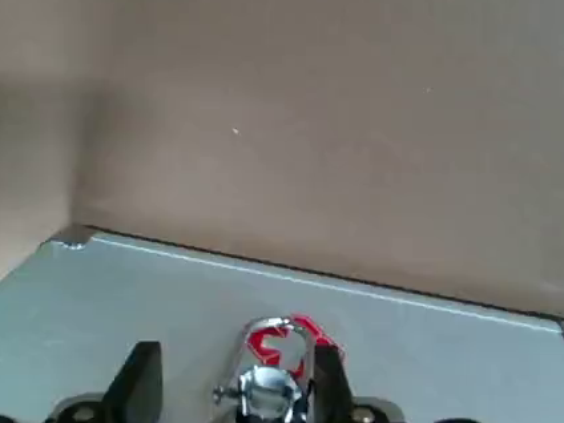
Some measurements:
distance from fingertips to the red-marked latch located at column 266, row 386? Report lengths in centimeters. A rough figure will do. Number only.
1
